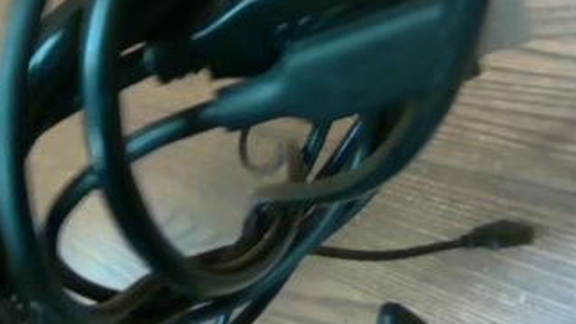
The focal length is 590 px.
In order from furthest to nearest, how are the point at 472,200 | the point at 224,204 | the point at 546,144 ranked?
1. the point at 224,204
2. the point at 472,200
3. the point at 546,144

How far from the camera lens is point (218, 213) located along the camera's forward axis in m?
0.48

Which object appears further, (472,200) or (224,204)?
(224,204)

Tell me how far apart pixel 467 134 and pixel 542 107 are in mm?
41

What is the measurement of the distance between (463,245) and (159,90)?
1.005 feet

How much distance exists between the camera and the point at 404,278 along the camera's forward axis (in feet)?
1.22

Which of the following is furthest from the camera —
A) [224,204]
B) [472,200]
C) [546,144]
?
[224,204]

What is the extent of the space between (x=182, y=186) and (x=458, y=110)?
0.25 m

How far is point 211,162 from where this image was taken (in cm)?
48.4

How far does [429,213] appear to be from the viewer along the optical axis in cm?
36.1

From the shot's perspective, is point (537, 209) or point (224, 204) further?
point (224, 204)

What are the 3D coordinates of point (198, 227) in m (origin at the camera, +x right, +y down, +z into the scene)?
(-0.076, 0.055, 0.493)

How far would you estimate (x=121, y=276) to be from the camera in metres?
0.57

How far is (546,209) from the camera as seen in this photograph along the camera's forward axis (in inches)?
12.60

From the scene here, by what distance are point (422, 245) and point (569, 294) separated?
78mm

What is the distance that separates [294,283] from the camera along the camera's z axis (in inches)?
16.72

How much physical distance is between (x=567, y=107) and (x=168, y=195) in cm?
32.8

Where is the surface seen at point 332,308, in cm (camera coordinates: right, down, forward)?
(2.7, 9.6, 40.4)

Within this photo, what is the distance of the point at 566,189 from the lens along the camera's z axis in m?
0.31

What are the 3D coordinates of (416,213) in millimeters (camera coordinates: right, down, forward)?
(74, 30, 366)

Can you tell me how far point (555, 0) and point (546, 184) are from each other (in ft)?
0.31

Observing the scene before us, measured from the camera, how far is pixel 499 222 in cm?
33.5

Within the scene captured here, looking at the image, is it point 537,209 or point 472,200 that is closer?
point 537,209
